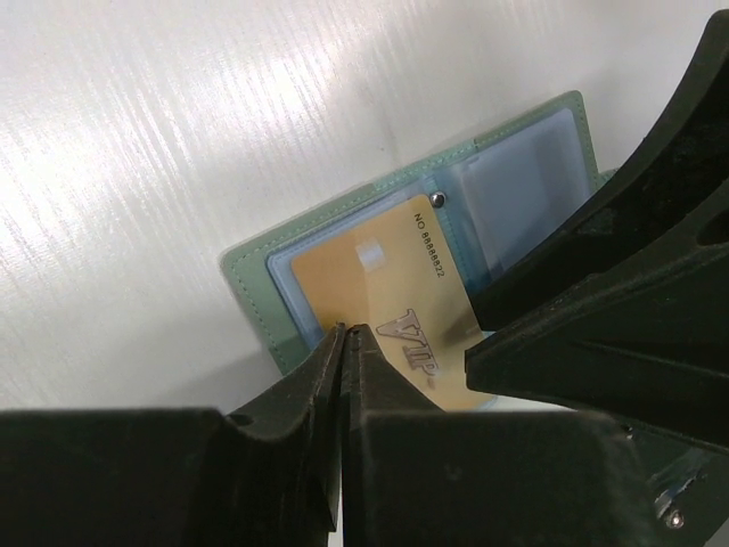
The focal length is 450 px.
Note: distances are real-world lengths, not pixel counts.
est. distance the point at (612, 449) to the point at (609, 152):
21.5cm.
farther from lens, the point at (261, 313) or the point at (247, 429):
The point at (261, 313).
the point at (247, 429) ↔ the point at (411, 204) distance:
10.9cm.
